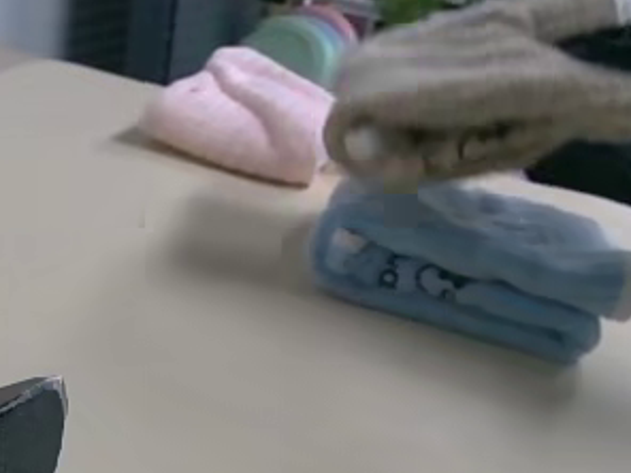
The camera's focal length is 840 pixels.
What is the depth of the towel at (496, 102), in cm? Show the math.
Physical size ≈ 7.1 cm
Opposite edges: (474, 6), (513, 170)
Size in the image = sqrt((513 - 474)^2 + (170 - 6)^2) = 169 px
Distance = focal length * physical size / size in the image = 840 * 7.1 / 169 = 35.3 cm
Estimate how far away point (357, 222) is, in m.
0.387
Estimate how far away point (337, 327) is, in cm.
37.0
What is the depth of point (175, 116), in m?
0.554
